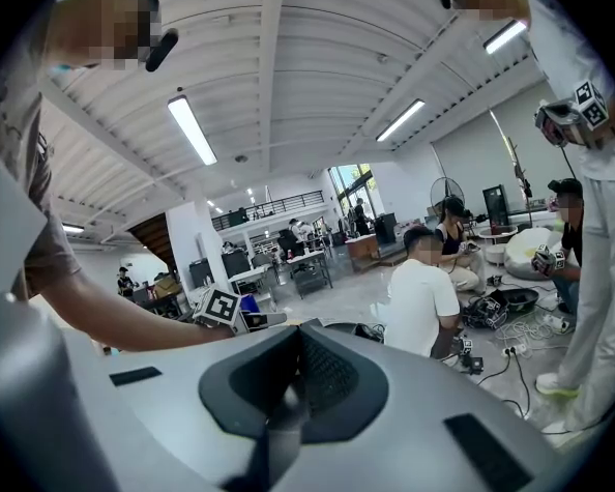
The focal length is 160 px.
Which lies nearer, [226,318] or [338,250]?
[226,318]

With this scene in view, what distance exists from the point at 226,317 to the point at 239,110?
7.672ft

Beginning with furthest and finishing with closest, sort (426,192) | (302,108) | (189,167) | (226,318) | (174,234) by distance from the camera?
(426,192)
(174,234)
(189,167)
(302,108)
(226,318)

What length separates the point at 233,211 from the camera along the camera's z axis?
3.866m

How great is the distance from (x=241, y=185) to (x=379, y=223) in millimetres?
3756

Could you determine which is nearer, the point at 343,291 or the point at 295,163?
the point at 343,291

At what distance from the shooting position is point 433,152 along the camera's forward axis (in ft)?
9.377

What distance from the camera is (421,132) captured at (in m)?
2.808

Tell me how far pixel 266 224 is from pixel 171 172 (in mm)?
2428

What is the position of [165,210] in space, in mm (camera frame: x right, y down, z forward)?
(-3016, -769, 2593)

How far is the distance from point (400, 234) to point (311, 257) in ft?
8.850

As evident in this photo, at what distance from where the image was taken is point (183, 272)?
110.91 inches

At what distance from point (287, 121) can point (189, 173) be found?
1952mm

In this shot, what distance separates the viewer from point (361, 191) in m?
4.460

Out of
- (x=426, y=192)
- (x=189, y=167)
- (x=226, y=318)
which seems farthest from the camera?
(x=426, y=192)

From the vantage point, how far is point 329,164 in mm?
3399

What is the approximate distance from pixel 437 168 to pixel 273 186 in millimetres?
4165

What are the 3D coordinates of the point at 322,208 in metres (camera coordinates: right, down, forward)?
(0.421, -1.044, 4.315)

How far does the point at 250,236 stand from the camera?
3940 millimetres

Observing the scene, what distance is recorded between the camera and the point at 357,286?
8.864ft

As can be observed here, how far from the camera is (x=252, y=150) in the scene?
2440mm

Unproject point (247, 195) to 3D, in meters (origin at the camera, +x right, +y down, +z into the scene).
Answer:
(-1.582, -1.362, 3.924)

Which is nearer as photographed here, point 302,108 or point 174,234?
point 302,108
